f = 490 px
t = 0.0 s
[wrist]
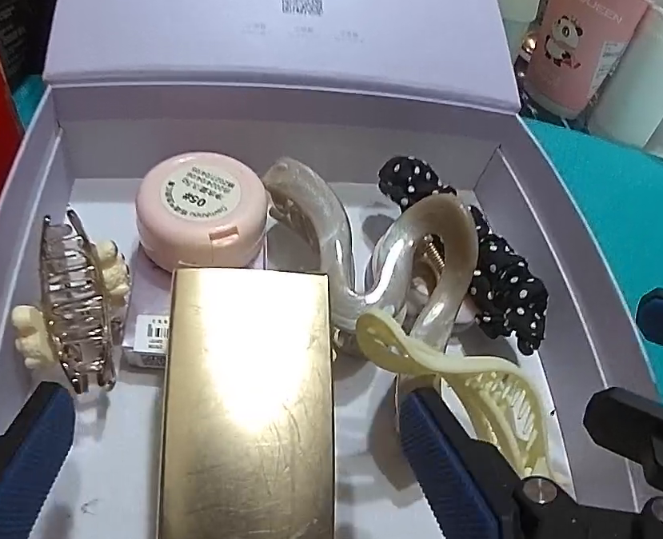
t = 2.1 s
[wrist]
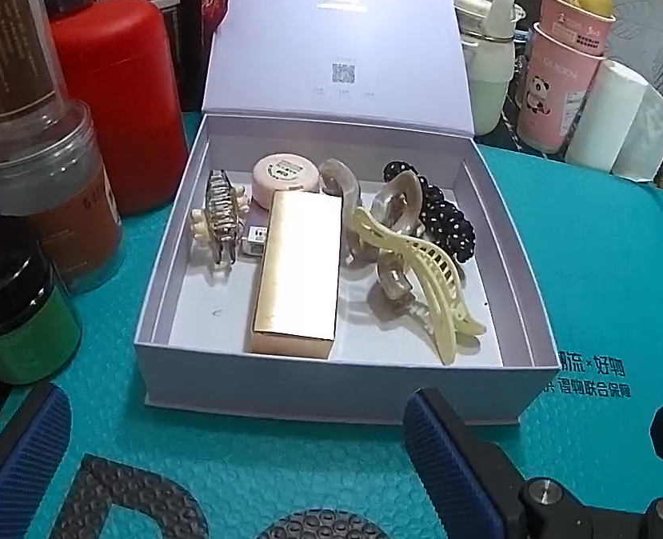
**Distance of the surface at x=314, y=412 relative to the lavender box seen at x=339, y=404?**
1.6 cm

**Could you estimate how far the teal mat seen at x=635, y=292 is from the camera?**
37.0 cm

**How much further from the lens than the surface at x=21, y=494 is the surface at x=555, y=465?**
18.7 cm

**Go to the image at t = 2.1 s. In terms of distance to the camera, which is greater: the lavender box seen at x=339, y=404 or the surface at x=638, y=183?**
the surface at x=638, y=183

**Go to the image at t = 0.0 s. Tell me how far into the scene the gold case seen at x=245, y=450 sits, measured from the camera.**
11.5 cm

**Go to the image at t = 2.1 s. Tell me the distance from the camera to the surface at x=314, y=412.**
25.5 cm

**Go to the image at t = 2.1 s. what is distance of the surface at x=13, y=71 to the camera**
20.7 cm

